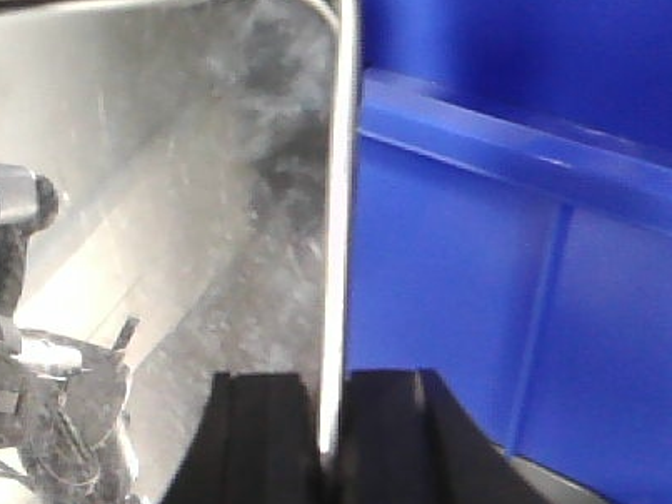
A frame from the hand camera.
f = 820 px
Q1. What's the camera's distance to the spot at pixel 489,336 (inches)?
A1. 12.9 inches.

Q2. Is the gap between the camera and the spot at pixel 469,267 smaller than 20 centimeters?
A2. Nope.

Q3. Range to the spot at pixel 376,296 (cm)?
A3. 34.8 centimeters.

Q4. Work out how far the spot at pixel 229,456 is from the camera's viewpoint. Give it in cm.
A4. 9.1 centimeters.

